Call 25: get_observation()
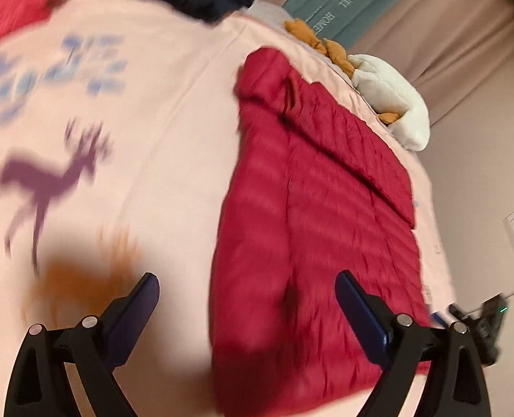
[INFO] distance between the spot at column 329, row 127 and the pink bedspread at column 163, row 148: 0.225m.
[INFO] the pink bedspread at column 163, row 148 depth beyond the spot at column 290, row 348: 0.050m.
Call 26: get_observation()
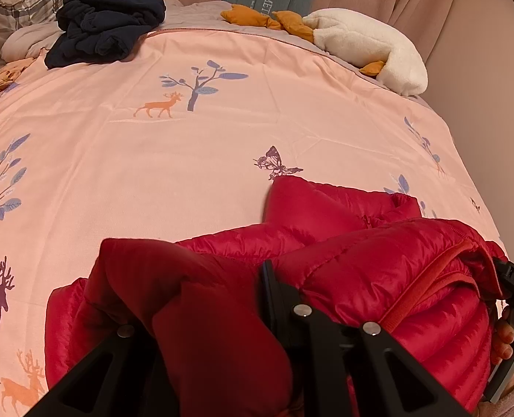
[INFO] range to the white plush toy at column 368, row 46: 0.513m.
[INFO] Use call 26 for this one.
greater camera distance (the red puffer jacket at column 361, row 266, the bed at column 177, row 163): The bed.
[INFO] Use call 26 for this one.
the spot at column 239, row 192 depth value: 0.221m.
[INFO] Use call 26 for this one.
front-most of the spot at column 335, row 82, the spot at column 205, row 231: The spot at column 205, row 231.
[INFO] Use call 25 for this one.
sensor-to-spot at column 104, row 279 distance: 0.098m.
